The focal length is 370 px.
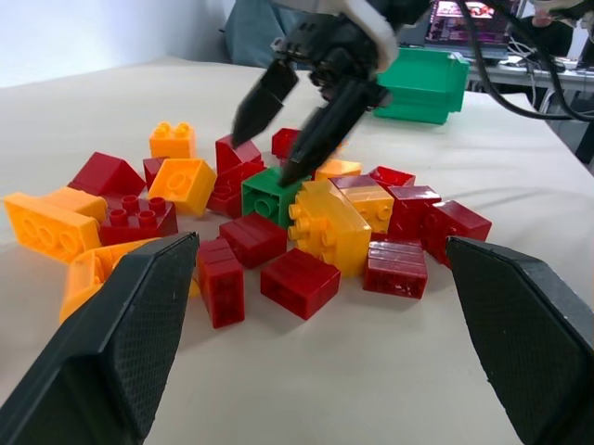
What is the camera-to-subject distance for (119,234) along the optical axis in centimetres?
19.9

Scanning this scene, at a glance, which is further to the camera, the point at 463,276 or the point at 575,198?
the point at 575,198

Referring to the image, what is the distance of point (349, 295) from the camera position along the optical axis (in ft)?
0.649

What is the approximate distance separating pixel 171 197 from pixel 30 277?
0.087m

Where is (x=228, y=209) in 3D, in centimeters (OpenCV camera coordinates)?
(-4.7, -1.0, 25.6)

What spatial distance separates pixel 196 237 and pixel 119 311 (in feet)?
0.136

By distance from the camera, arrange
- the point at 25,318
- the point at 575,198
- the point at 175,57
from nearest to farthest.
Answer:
the point at 25,318, the point at 575,198, the point at 175,57

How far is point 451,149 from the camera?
1.363ft

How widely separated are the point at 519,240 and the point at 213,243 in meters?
0.206

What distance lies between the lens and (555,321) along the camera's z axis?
62 mm

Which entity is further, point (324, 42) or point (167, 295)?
point (324, 42)

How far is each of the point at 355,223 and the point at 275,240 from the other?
48mm

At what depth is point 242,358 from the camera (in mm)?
158

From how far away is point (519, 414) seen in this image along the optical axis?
71 mm

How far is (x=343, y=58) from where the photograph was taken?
0.212 meters

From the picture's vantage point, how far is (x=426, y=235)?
9.45 inches

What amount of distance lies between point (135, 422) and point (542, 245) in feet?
0.881

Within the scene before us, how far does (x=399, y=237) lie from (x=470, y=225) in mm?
47

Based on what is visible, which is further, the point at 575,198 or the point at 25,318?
the point at 575,198

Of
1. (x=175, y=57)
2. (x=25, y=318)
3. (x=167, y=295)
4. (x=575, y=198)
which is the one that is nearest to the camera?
(x=167, y=295)

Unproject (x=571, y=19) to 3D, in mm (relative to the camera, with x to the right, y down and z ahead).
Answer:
(205, -153, 270)

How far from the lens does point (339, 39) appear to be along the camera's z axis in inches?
8.30

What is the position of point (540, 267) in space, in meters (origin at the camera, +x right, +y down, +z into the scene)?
(0.050, 0.009, 0.074)
